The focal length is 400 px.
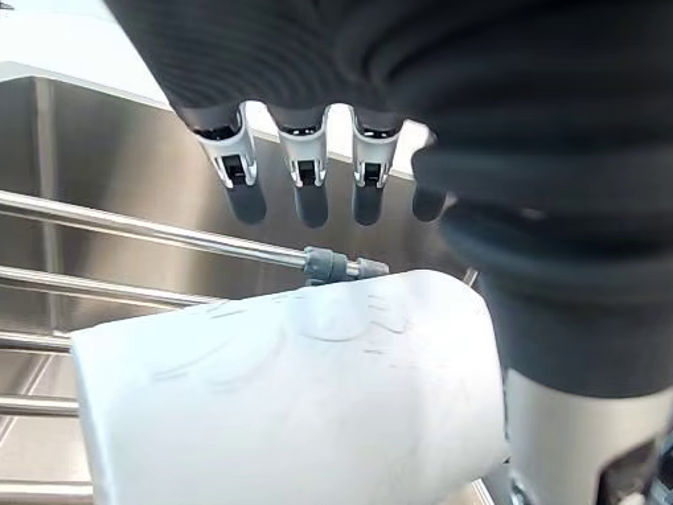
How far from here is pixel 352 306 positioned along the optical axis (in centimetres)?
12.6

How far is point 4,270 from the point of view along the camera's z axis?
0.18m

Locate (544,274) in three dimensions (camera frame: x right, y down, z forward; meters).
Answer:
(0.030, 0.003, 0.055)

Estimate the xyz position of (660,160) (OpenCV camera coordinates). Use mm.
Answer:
(41, -12, 48)

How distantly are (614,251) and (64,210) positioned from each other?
20.4 centimetres

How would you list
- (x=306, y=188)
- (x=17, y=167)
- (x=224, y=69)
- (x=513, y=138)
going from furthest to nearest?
1. (x=17, y=167)
2. (x=306, y=188)
3. (x=224, y=69)
4. (x=513, y=138)

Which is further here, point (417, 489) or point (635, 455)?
point (417, 489)

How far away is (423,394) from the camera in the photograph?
114mm

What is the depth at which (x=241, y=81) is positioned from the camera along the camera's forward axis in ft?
0.26

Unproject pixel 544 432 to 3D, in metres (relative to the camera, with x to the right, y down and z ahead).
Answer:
(0.037, 0.033, 0.068)

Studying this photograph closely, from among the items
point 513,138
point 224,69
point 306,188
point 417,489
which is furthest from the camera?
point 306,188

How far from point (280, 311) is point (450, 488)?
73mm

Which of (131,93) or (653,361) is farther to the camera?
(131,93)

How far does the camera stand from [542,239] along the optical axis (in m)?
0.06

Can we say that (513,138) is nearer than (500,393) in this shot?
Yes

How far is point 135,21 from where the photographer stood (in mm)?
68

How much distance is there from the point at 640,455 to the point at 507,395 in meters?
0.02

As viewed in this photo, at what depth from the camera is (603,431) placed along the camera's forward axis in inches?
2.53

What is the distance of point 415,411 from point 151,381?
6.9cm

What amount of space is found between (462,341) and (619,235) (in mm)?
80

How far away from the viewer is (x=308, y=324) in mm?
115

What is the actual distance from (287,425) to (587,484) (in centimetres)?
6.5

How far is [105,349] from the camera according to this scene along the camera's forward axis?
103 mm
